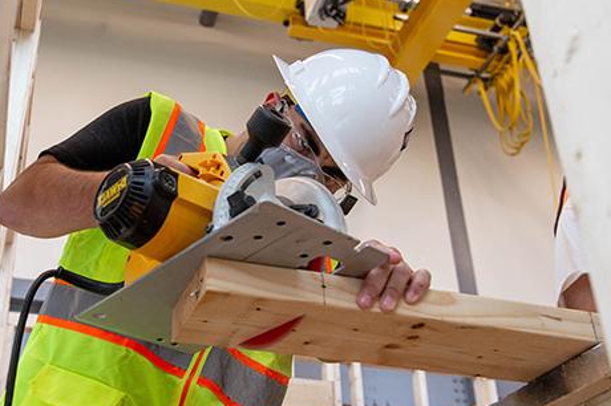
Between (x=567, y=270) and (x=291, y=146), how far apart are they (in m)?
0.87

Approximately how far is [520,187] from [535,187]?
0.37 ft

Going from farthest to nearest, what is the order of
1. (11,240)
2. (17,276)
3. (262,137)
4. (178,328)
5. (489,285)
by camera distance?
(489,285)
(17,276)
(11,240)
(262,137)
(178,328)

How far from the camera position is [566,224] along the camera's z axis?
210 cm

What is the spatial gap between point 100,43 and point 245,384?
11.9 feet

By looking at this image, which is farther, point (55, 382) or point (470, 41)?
point (470, 41)

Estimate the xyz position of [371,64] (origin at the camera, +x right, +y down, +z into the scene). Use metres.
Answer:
(0.13, -0.28, 1.63)

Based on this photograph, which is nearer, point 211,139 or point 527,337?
point 527,337

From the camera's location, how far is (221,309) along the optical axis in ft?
3.09

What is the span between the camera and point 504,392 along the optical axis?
177 inches

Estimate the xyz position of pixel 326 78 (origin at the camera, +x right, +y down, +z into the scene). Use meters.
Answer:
(0.04, -0.24, 1.58)

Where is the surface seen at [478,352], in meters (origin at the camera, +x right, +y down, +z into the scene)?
(0.23, 0.20, 1.13)

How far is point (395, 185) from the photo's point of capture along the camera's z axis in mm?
4918

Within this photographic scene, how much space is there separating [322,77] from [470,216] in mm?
3629

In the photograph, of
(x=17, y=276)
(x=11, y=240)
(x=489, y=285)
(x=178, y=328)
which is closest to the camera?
(x=178, y=328)

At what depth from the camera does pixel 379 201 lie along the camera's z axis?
15.9 ft

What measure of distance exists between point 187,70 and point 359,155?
3.56 m

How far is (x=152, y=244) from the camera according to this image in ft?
3.42

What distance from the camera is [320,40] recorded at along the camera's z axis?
4.69 m

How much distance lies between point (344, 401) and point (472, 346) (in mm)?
3316

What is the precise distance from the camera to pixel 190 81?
4900mm

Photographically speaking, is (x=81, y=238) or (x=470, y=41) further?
(x=470, y=41)

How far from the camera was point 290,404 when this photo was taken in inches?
146
